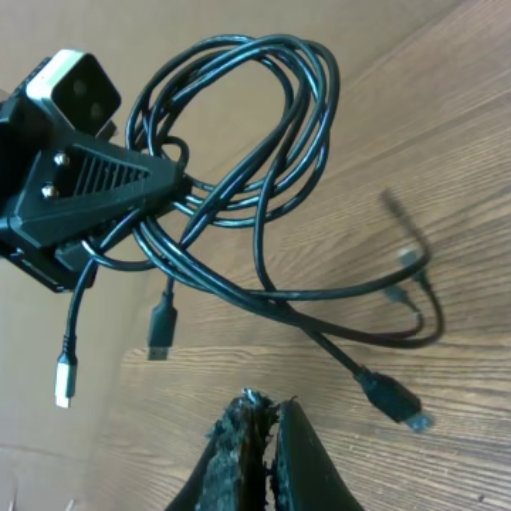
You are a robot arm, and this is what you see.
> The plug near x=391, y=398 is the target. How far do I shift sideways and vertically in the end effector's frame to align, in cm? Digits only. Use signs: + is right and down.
(+9.2, +19.0)
